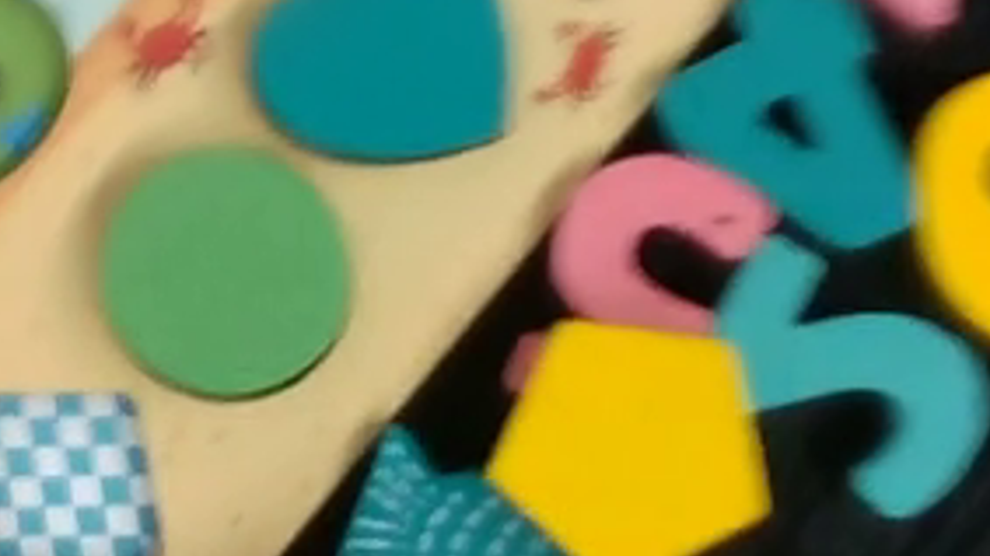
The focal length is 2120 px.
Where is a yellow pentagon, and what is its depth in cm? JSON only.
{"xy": [627, 452], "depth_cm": 27.4}
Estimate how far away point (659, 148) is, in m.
0.290
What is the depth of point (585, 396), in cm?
27.4
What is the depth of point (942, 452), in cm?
28.6
